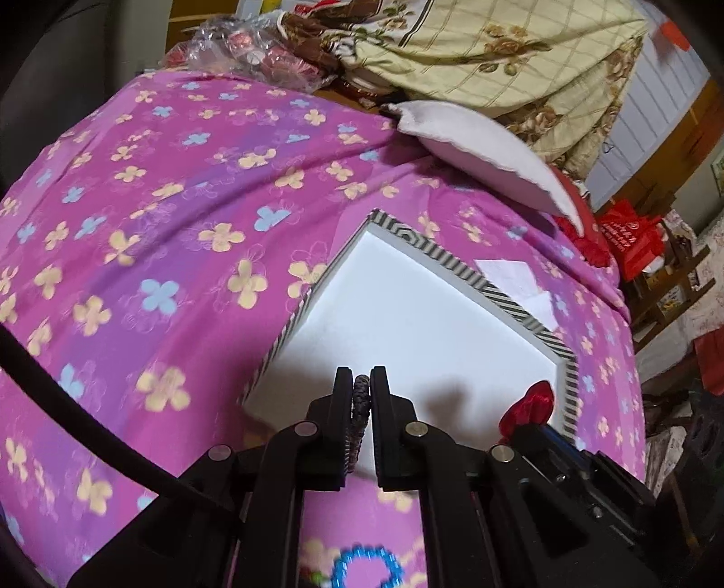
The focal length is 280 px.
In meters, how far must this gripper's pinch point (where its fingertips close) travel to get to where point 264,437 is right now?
0.10

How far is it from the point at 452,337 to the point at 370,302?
9.3 centimetres

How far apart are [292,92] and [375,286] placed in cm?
49.2

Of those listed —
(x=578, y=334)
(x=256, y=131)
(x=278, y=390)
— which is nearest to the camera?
(x=278, y=390)

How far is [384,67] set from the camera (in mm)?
504

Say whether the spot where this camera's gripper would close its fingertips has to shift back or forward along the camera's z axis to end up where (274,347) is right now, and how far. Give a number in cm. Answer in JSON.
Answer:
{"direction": "forward", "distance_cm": 4.6}

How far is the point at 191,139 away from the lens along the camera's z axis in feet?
0.96

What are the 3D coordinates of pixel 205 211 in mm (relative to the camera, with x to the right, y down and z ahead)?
(-156, -92, 234)

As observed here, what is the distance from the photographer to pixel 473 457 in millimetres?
70

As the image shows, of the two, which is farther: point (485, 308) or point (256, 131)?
point (256, 131)

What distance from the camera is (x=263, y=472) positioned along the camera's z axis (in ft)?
0.20

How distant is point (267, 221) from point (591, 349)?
57.2 cm

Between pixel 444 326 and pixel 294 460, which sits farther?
pixel 444 326

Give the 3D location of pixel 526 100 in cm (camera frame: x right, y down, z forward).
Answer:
(44.5, -55.2, 50.5)

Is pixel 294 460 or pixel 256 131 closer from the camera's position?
pixel 294 460

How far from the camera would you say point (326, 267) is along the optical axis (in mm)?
242

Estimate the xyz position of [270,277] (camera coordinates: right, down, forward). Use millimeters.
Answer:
(-82, -23, 239)

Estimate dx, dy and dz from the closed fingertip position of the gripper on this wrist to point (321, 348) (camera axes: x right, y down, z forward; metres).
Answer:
(-0.033, 0.002, 0.093)

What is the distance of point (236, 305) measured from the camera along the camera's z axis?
0.21 meters

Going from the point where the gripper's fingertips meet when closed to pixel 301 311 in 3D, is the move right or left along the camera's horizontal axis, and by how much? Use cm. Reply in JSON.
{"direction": "left", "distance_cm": 4.5}

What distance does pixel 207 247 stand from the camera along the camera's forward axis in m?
0.23

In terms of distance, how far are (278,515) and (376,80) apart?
788 millimetres

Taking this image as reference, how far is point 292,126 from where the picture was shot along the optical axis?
37.3 cm

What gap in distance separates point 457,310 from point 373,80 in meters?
0.63

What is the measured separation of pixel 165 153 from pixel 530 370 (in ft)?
1.83

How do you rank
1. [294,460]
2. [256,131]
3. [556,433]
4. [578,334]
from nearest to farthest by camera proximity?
1. [294,460]
2. [556,433]
3. [256,131]
4. [578,334]

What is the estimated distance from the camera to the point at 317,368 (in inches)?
8.43
